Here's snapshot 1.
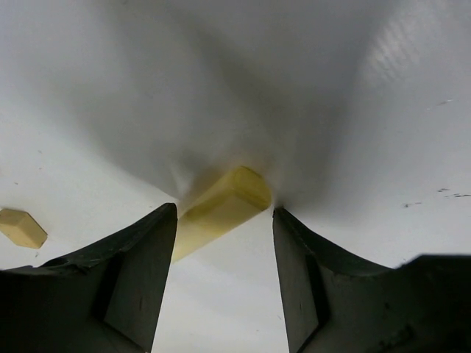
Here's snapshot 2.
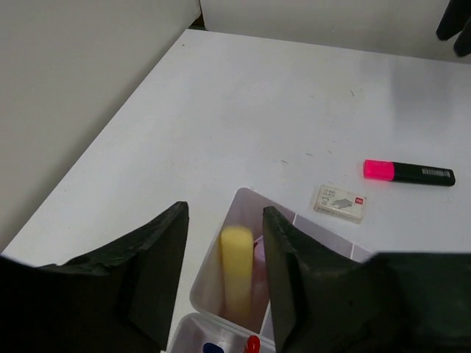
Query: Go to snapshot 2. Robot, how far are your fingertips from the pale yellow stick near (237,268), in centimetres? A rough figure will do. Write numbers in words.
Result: Seven centimetres.
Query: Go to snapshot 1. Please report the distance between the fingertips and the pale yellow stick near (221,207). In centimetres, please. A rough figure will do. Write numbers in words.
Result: Two centimetres.
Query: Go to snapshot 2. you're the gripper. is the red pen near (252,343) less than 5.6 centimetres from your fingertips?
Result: No.
